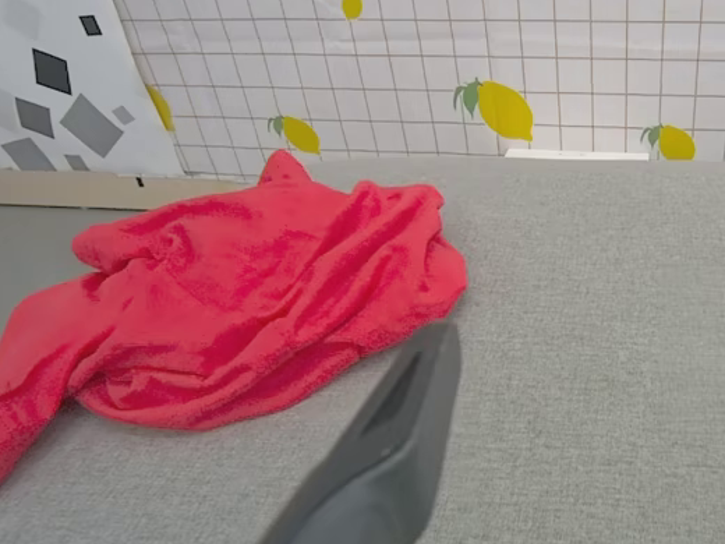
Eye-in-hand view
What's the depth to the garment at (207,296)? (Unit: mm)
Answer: That's 343mm.
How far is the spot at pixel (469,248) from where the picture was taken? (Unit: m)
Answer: Close to 0.395m.
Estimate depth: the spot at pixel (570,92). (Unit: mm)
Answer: I'd estimate 935mm.
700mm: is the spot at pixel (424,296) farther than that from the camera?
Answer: No.
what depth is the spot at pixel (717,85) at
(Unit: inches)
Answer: 33.2in from the camera.
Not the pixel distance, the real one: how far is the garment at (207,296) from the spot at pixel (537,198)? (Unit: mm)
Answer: ~212mm
